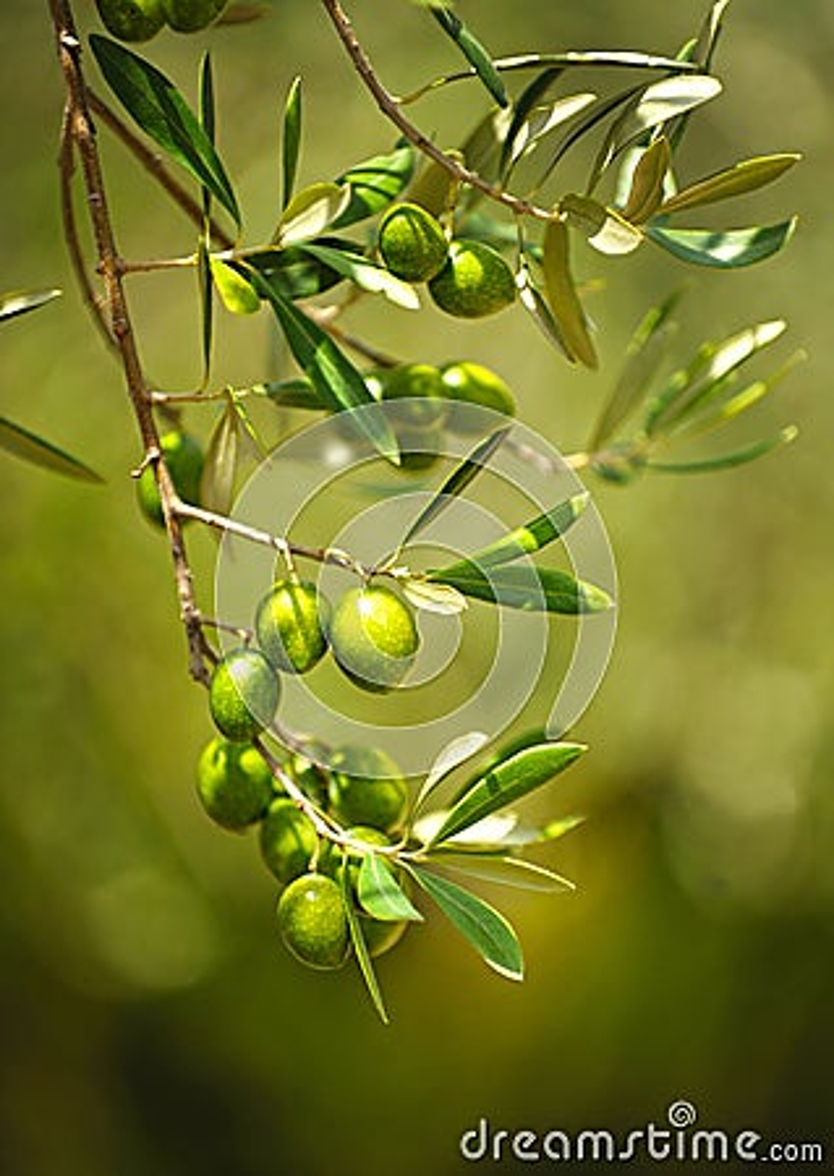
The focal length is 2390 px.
What's the range from the camera to the green olive at x=375, y=636? 468 mm
How far is the olive leaf at x=330, y=372 from where the picture was taken? 502 mm
Can you tell how far pixel x=417, y=181 is from the camera? 523 mm
What's the camera's distance to pixel x=409, y=270? 491 mm
From this vantage point, how far off is pixel x=281, y=275? 523 mm
What distance separates the green olive at x=375, y=636 from the olive leaf at x=330, y=372? 65 mm
